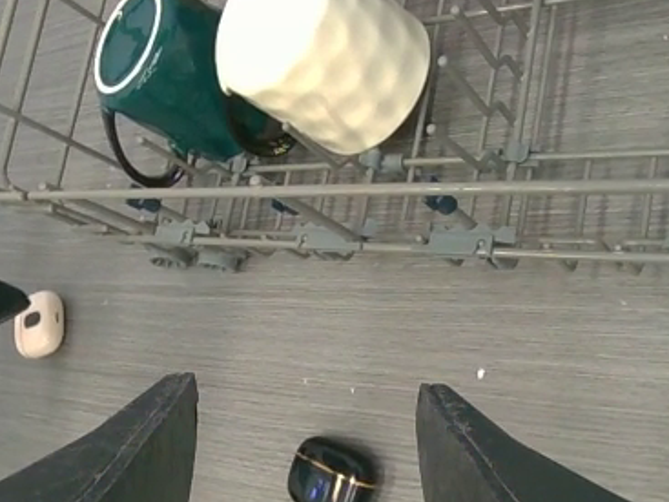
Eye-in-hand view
Q: Can you tell how far the point at <137, 311> is from the camera?
A: About 53.5 centimetres
Q: What's the depth to the point at <414, 314>?
A: About 41.8 centimetres
Q: how far apart the point at <137, 311> and the point at <259, 207>
A: About 12.8 centimetres
Q: Between the point at <476, 473> and the point at <270, 223>, which is nearer the lens?
A: The point at <476, 473>
Q: Compute the depth of the point at <33, 265> in camera coordinates.
A: About 61.6 centimetres
Q: So which is further, the point at <259, 207> or the point at <545, 439>?
A: The point at <259, 207>
Q: how far between the point at <270, 223> and the point at <476, 473>
A: About 40.8 centimetres
